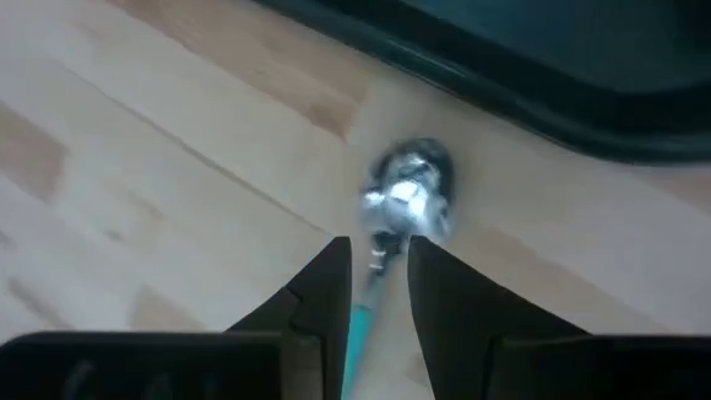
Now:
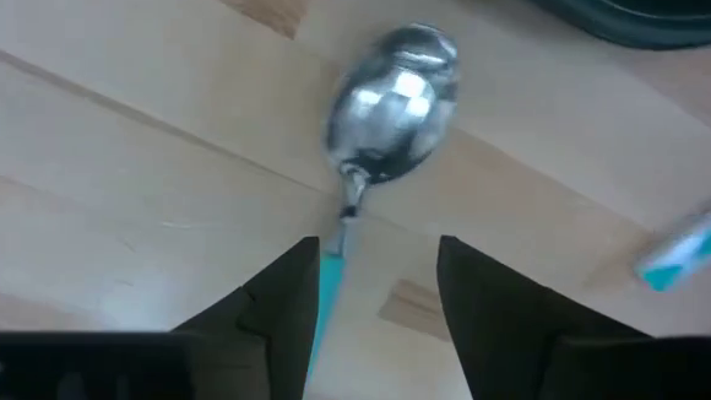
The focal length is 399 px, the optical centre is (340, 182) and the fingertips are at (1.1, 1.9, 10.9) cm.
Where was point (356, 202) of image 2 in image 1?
[380, 265]
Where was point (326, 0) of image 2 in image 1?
[368, 115]
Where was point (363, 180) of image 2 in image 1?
[384, 248]
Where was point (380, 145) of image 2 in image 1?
[395, 221]
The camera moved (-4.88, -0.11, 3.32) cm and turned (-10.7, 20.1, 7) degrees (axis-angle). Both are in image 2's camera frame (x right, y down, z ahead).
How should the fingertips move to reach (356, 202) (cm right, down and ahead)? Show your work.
Match in image 1: (380, 265)
Lens distortion: small
With the camera's turn undone = (380, 265) rotated by (10.7, -20.1, -7) degrees = (244, 193)
Parallax in x = 244 - 356 = -112 px
Pixels from centre = 244 - 340 = -96 px
Depth = (focal length * move right - pixels from centre * move ahead) / parallax = (399 * (-4.88) - (-96) * 3.32) / (-112) = (-1947.12 - (-318.72)) / (-112) = -1628.4 / (-112) = 14.5 cm
Right of the camera = (x - centre x) * depth / focal length = (356 - 340) * 14.5 / 399 = 0.6 cm
Down from the camera = (y - centre y) * depth / focal length = (202 - 182) * 14.5 / 399 = 0.7 cm
Offset = (right, down, depth) - fingertips = (0.6, 0.7, 14.5) - (1.1, 1.9, 10.9) = (-0.5, -1.2, 3.6) cm
Would the fingertips close on that exact spot? no
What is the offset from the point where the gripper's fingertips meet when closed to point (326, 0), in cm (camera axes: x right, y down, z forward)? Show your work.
Match in image 1: (368, 115)
Lens distortion: small
With the camera's turn undone = (368, 115) rotated by (10.7, -20.1, -7) degrees = (208, 35)
Parallax in x = 208 - 326 = -118 px
Pixels from centre = 208 - 340 = -132 px
Depth = (focal length * move right - pixels from centre * move ahead) / parallax = (399 * (-4.88) - (-132) * 3.32) / (-118) = (-1947.12 - (-438.24)) / (-118) = -1508.88 / (-118) = 12.8 cm
Right of the camera = (x - centre x) * depth / focal length = (326 - 340) * 12.8 / 399 = -0.4 cm
Down from the camera = (y - centre y) * depth / focal length = (0 - 182) * 12.8 / 399 = -5.8 cm
Offset = (right, down, depth) - fingertips = (-0.4, -5.8, 12.8) - (1.1, 1.9, 10.9) = (-1.5, -7.7, 1.9) cm
Would the fingertips close on that exact spot? no
